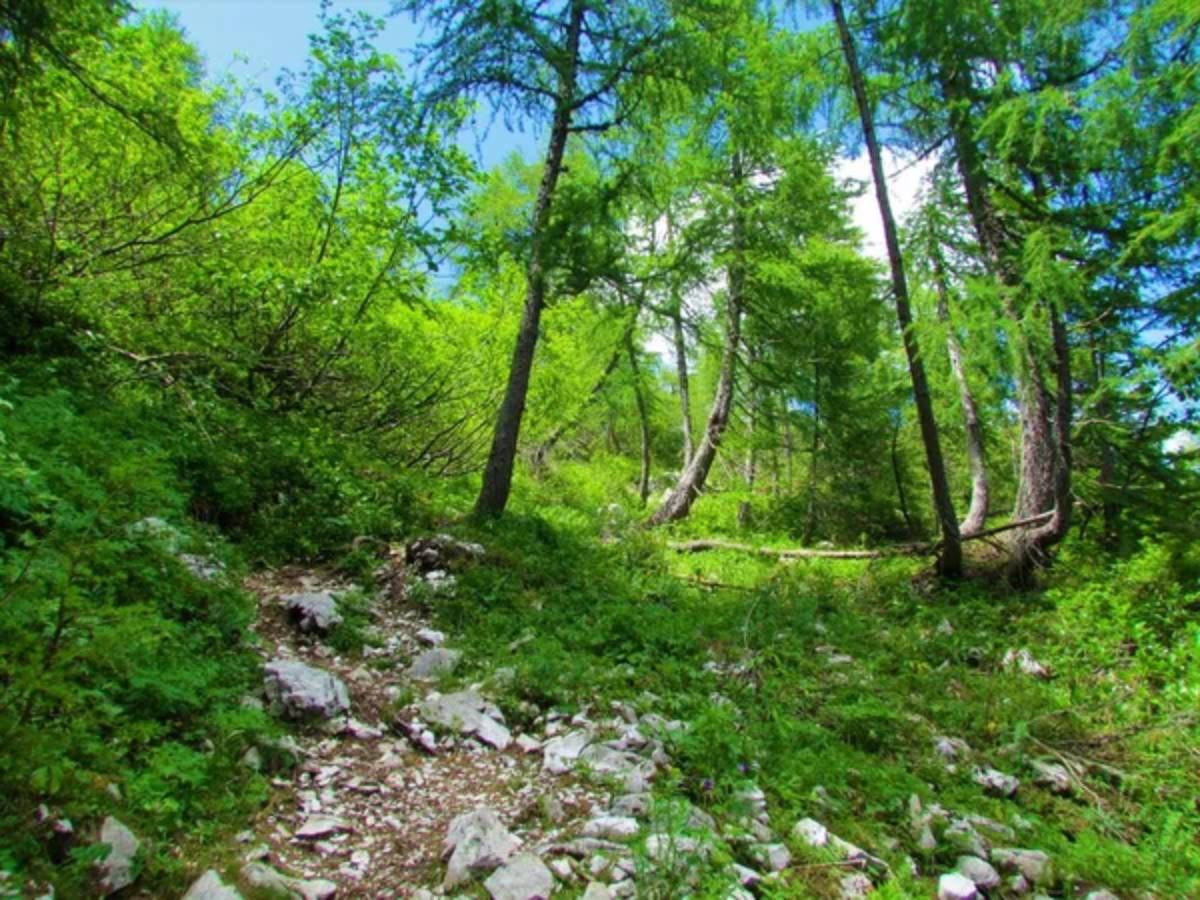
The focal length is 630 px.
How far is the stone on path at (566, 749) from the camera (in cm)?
409.8
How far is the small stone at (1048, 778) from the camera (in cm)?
460.2
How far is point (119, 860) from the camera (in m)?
2.381
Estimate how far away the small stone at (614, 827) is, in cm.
326.0
